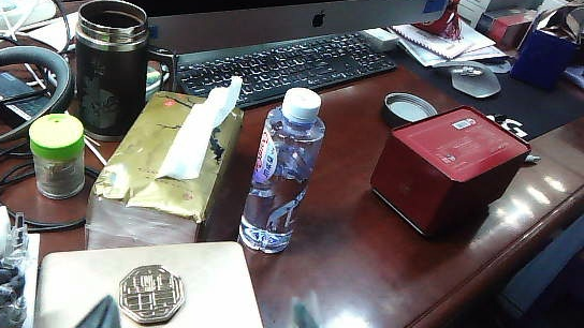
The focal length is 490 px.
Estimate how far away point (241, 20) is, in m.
0.703
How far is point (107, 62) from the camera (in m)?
0.544
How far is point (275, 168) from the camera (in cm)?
44.3
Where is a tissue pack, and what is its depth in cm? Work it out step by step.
Location: (136, 208)
Edge pixels: (111, 158), (213, 197)
Apparent size = √((213 − 111)² + (197 − 158)²) = 109 px
Actual size ≈ 10.1 cm
Depth = focal length × actual size ÷ apparent size = 490 × 10.1 ÷ 109 = 45.4 cm
